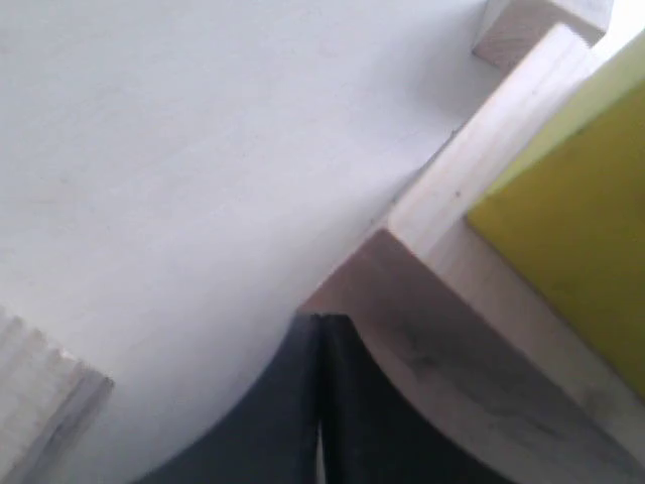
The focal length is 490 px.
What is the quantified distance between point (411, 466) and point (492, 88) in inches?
7.67

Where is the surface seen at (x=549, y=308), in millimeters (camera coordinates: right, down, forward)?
(46, 18, 100)

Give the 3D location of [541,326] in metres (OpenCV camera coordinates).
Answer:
(0.043, 0.021, 0.098)

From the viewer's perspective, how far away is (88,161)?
6.47 inches

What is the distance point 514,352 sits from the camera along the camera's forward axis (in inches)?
3.83

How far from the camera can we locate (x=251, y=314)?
0.527 feet

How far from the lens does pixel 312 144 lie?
18.9 centimetres

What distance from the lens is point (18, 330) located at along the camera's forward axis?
9.9cm

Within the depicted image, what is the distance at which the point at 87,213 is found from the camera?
0.159 metres

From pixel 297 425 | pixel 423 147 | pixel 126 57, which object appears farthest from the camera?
pixel 423 147

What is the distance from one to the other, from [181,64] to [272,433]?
6.01 inches

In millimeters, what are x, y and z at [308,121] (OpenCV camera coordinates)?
(-4, -38, 192)

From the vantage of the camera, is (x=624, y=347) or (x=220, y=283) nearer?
(x=624, y=347)

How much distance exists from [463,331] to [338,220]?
82 mm

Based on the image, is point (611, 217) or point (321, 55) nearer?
point (611, 217)

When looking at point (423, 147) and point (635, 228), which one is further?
point (423, 147)

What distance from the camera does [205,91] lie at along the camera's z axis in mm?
185

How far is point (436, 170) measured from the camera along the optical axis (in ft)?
0.339

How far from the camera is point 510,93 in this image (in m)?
0.115

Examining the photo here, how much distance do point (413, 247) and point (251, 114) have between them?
0.110 m

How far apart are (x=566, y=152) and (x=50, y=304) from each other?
0.461 ft

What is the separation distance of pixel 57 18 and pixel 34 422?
0.476 feet

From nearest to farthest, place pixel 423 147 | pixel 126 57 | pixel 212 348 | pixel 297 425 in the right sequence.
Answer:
pixel 297 425 → pixel 212 348 → pixel 126 57 → pixel 423 147
